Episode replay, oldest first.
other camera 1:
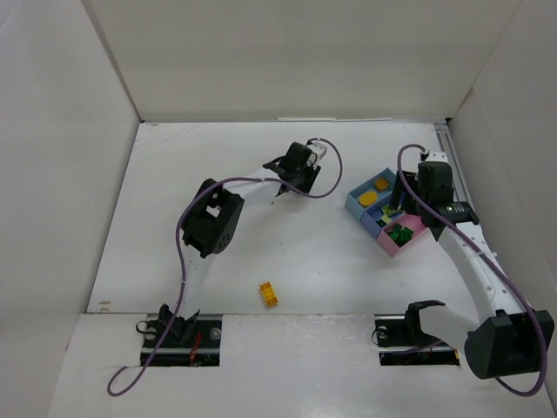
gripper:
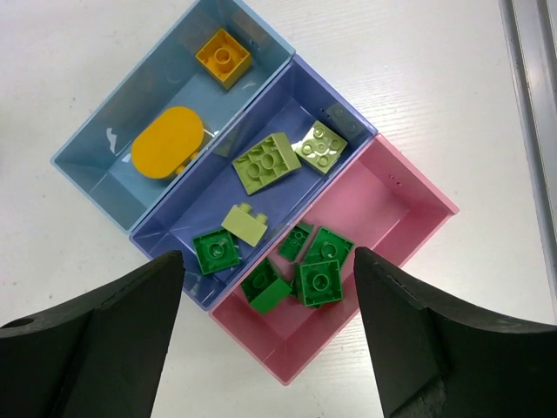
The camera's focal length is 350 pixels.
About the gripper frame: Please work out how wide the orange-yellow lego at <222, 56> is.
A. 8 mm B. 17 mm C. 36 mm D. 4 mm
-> C.
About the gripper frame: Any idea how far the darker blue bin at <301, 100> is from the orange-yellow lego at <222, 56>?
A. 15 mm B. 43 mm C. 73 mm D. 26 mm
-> C.
